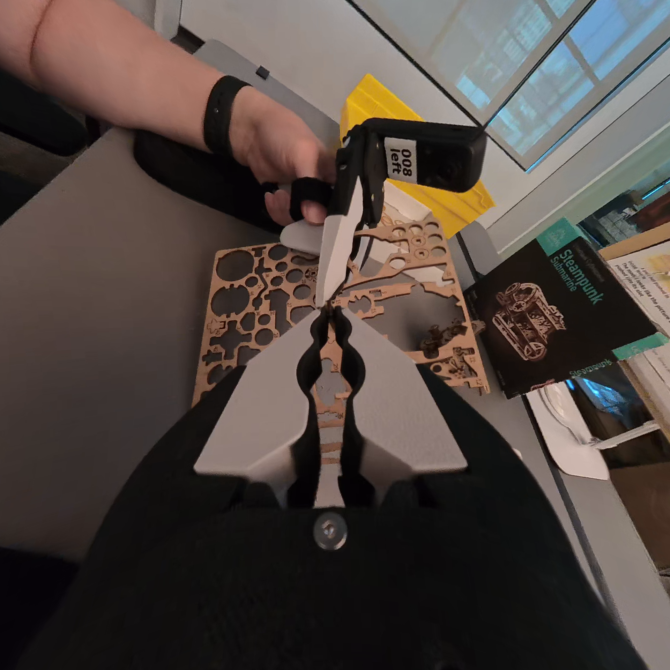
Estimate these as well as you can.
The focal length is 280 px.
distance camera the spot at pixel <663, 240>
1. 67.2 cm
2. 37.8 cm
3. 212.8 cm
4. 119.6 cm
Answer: 2. 37.8 cm
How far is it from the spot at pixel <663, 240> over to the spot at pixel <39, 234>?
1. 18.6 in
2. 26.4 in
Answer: 2. 26.4 in
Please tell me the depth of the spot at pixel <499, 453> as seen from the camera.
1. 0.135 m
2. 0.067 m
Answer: 2. 0.067 m
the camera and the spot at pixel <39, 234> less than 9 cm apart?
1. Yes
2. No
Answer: 2. No
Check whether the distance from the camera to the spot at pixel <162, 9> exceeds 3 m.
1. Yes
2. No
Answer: 2. No
